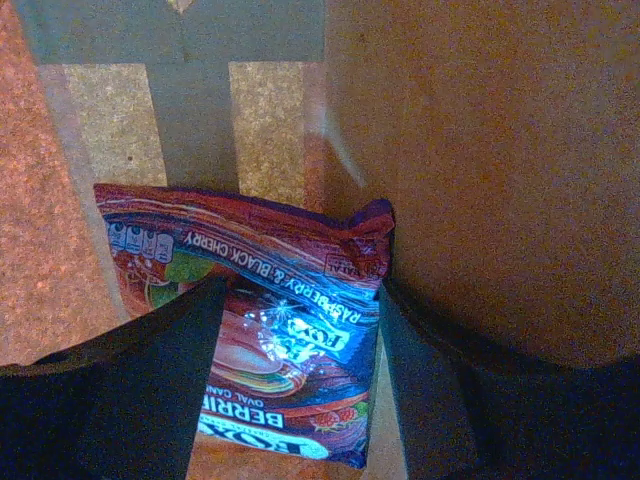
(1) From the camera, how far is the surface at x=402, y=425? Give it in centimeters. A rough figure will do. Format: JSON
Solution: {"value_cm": 12}
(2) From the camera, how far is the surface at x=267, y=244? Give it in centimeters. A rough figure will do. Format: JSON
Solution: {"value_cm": 14}
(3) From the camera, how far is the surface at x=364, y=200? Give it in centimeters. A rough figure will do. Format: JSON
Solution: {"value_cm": 15}
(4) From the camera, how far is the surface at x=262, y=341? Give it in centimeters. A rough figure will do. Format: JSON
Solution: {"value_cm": 15}
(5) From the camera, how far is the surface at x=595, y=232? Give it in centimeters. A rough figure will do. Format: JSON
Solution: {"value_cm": 7}
